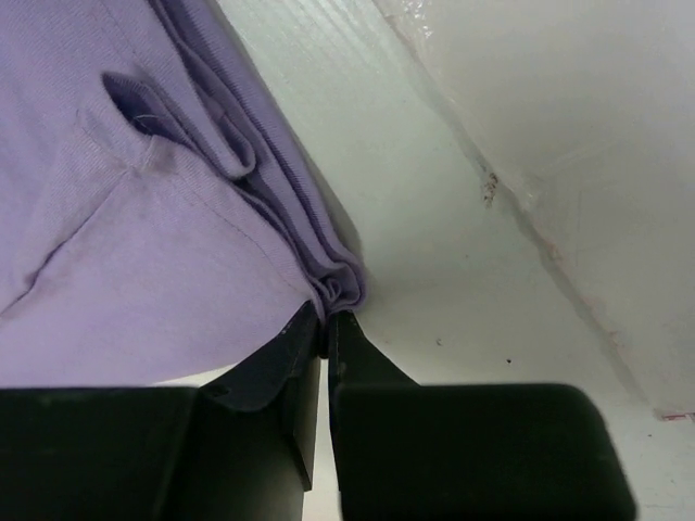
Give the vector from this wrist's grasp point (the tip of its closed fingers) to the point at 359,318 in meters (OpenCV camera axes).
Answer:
(0.012, 0.002, 0.003)

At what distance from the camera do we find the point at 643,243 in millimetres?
100

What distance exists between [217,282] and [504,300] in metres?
0.098

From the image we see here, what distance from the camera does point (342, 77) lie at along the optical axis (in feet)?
0.327

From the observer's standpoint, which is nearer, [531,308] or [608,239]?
[608,239]

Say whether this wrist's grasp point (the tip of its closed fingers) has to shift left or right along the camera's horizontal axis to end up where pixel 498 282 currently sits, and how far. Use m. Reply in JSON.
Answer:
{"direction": "right", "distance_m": 0.051}

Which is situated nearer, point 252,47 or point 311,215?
point 252,47

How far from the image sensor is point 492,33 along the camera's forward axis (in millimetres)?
83

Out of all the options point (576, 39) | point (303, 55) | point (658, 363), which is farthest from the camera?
point (658, 363)

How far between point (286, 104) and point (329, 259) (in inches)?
1.85

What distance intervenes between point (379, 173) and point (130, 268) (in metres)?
0.107

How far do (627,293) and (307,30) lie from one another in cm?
10.4

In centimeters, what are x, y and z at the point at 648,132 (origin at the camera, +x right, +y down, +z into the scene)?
(6.3, -2.7, 8.5)

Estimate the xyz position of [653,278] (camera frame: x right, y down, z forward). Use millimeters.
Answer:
(78, 3, 104)

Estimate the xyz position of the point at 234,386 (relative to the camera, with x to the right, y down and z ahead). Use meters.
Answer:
(-0.019, 0.022, 0.076)

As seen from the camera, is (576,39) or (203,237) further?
(203,237)

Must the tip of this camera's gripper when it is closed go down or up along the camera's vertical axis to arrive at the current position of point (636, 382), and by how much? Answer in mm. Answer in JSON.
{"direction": "down", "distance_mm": 19}

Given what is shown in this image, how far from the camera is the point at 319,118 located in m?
0.108

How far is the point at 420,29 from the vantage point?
3.44 inches

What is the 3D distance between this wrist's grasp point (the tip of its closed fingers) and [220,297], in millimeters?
41

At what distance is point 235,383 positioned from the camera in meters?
0.079

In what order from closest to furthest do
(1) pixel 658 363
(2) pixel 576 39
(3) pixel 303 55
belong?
(2) pixel 576 39 < (3) pixel 303 55 < (1) pixel 658 363

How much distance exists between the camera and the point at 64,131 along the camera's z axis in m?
0.129

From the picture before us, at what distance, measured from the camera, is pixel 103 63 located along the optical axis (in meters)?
0.112

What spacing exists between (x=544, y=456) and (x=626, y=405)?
13.7 centimetres

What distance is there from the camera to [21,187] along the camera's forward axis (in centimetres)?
15.6

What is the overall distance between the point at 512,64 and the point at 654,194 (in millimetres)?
43
